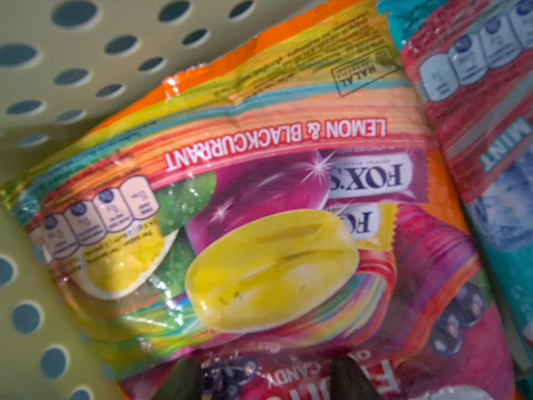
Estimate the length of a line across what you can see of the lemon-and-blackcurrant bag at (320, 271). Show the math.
True span ≈ 12.7 cm
Edge pixels: (107, 370), (459, 208)
Span in the image = √((459 − 107)² + (370 − 208)²) = 387 px
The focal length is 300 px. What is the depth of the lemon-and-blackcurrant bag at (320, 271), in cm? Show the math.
Depth = focal length × true span / span in the image = 300 × 12.7 / 387 = 9.8 cm
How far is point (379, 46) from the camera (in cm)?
9.5
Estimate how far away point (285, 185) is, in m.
0.092
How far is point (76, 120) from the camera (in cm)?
9.1
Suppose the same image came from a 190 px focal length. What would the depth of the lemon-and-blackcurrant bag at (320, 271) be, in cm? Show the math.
Depth = focal length × true span / span in the image = 190 × 12.7 / 387 = 6.2 cm
